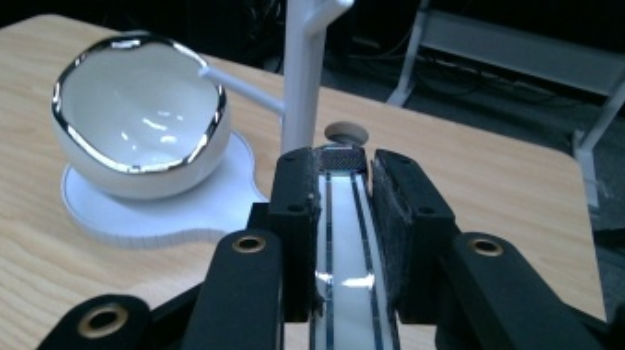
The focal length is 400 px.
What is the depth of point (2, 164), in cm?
37.5
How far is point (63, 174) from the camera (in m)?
0.35
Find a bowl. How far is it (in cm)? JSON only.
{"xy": [139, 113], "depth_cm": 35.8}
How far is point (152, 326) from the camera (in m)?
0.06
